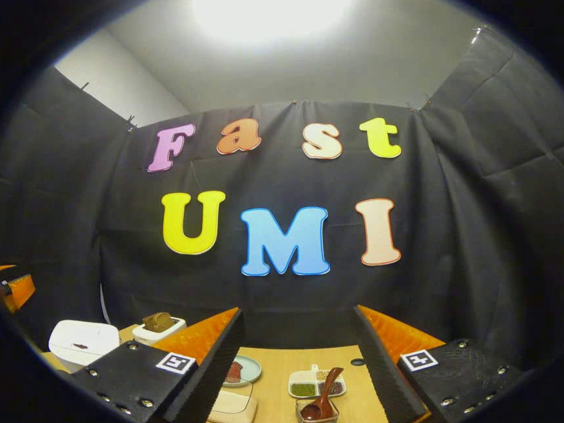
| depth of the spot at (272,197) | 89.7 centimeters |
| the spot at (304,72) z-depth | 186.9 centimeters |
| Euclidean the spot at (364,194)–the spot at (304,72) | 199.5 centimeters |
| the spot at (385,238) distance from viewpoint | 78.7 centimeters |
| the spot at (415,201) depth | 81.0 centimeters |
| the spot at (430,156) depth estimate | 83.4 centimeters |
